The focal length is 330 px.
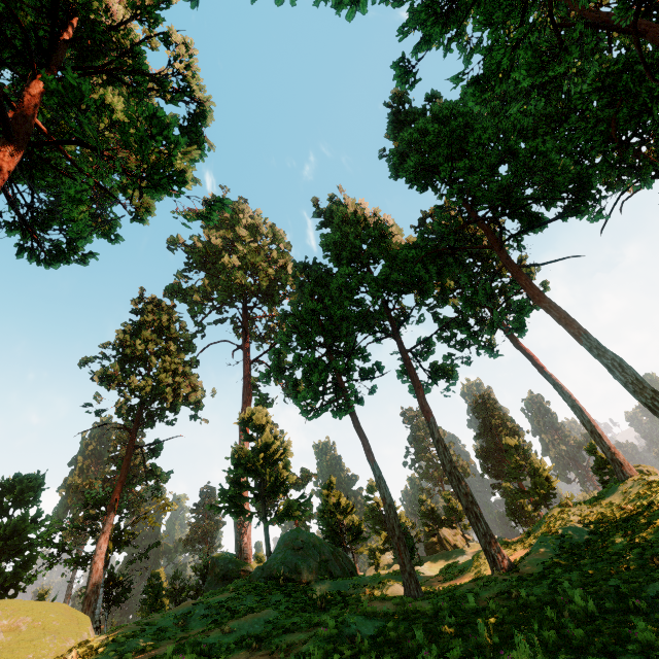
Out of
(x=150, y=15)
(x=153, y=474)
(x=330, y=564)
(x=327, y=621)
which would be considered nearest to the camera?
(x=327, y=621)

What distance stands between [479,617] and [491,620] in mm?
1157

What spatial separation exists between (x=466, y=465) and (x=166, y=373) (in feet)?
199

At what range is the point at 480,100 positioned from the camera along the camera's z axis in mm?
9758

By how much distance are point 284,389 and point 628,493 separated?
36391 mm

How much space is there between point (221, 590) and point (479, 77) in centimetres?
2527

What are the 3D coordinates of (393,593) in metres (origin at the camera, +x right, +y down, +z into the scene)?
(3.37, 13.83, 17.25)

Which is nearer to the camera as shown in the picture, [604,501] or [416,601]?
[416,601]

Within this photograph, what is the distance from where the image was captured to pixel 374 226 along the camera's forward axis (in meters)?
27.0

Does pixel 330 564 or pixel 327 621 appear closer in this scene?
pixel 327 621

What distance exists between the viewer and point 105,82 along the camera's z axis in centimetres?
1705

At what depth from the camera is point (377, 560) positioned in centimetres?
3675

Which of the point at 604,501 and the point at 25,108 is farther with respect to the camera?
the point at 604,501

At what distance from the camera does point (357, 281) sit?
22.6m

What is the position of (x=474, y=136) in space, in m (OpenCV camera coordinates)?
(7.45, -9.94, 16.97)

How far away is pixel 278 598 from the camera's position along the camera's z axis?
53.3ft

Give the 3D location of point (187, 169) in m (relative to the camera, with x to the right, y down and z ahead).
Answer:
(-4.17, -4.72, 9.70)

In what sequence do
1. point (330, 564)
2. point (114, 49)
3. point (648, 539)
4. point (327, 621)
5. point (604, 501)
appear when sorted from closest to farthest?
point (327, 621) < point (648, 539) < point (114, 49) < point (604, 501) < point (330, 564)

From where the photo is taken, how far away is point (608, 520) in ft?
53.2

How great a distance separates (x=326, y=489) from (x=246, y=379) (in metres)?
16.9

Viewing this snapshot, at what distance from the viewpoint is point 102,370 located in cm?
2686

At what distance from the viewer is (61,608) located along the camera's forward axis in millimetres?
15836

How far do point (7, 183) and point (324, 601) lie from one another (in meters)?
29.1
